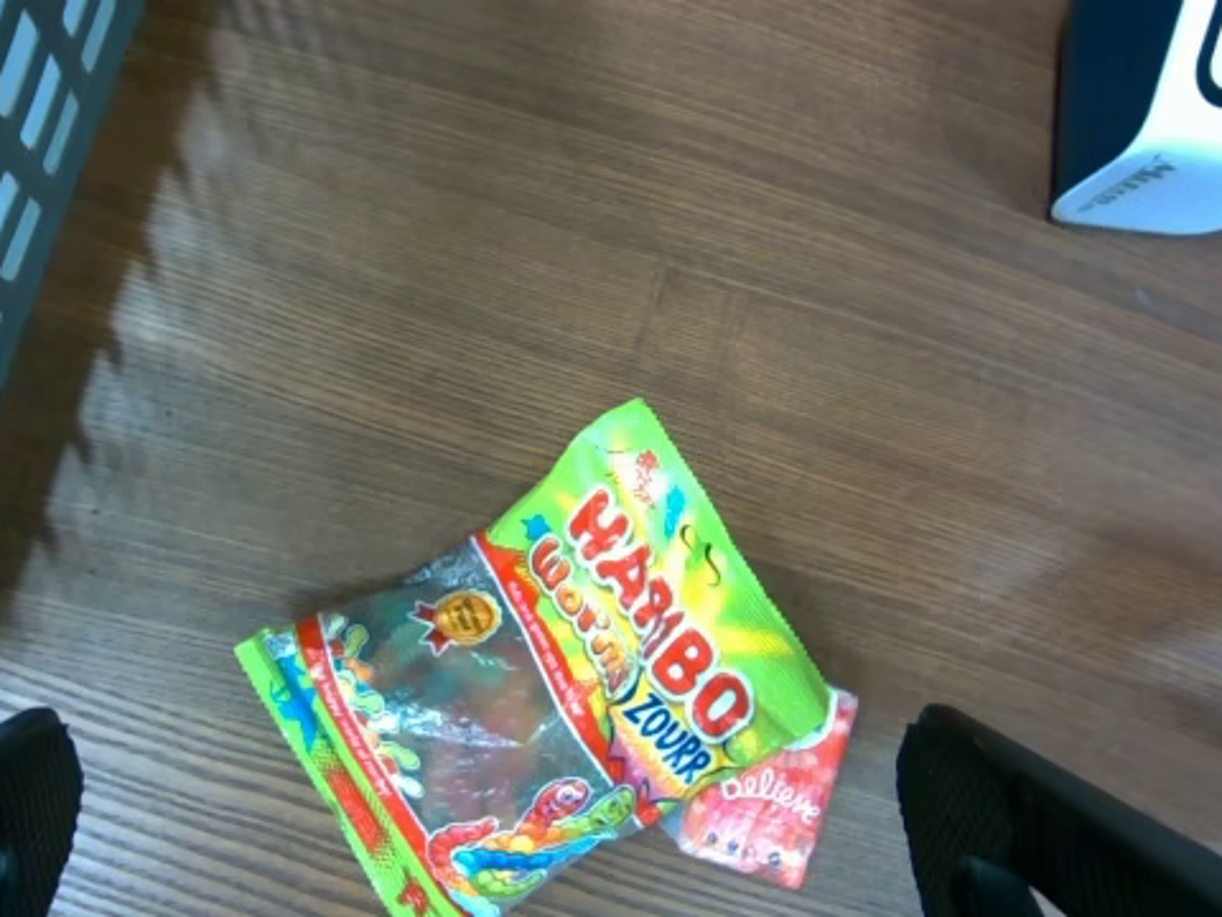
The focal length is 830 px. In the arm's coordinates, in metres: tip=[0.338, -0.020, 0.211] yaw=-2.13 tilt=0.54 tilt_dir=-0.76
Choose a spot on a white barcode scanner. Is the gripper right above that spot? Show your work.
White barcode scanner: pixel (1185, 67)
Where the gripper would land: (423, 595)
Error right in the image ≈ 0.268 m
Error up in the image ≈ 0.191 m
Image right, in the arm's axes = (cos(yaw), sin(yaw)) = (cos(-2.13), sin(-2.13)) = (-0.531, -0.848)
Image up, in the arm's axes = (-sin(yaw), cos(yaw)) = (0.848, -0.531)
Move = error right × image right + error up × image up = 0.268 × (-0.531, -0.848) + 0.191 × (0.848, -0.531) = (0.020, -0.329) m
New position = tip + move = (0.338, -0.020) + (0.020, -0.329) = (0.358, -0.349) m
Length of the move = √(0.020² + (-0.329)²) = 0.330 m
Lined up (within 0.02 m)? 0.330 ≥ 0.02, so no
